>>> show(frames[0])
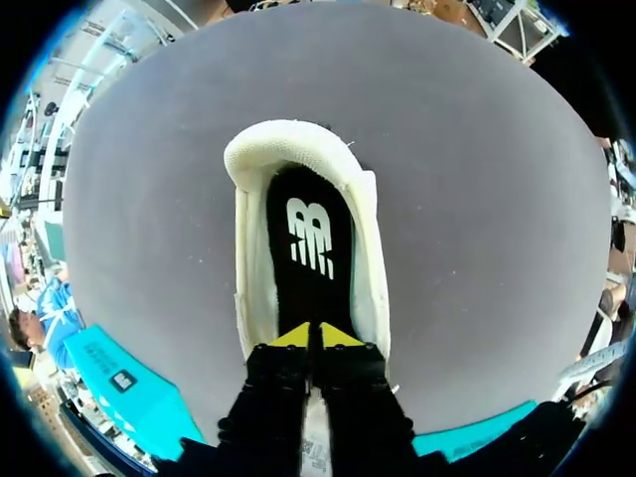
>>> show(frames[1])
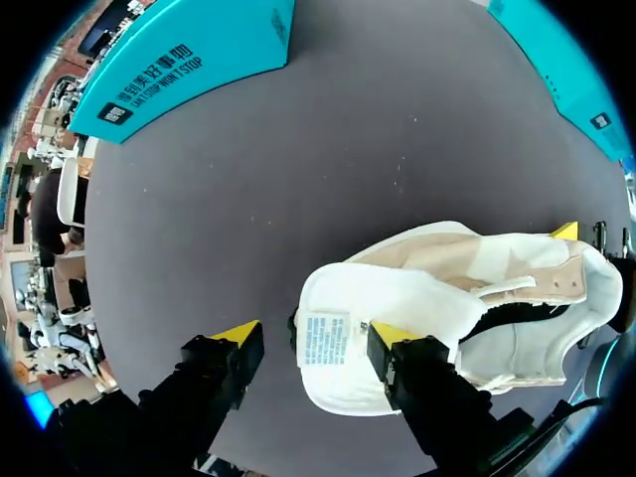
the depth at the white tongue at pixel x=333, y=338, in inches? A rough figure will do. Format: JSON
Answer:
{"value_in": 4}
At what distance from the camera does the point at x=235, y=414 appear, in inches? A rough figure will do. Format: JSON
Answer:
{"value_in": 8}
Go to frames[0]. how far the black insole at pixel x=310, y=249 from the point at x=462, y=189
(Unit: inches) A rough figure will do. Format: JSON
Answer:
{"value_in": 6}
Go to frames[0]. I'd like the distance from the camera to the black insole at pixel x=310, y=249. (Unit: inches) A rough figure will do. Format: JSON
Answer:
{"value_in": 6}
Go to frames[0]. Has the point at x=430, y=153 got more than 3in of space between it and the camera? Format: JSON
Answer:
{"value": true}
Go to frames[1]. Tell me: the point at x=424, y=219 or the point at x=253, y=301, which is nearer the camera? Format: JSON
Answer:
{"value": "point at x=424, y=219"}
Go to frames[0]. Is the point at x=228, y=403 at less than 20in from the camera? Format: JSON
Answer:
{"value": true}
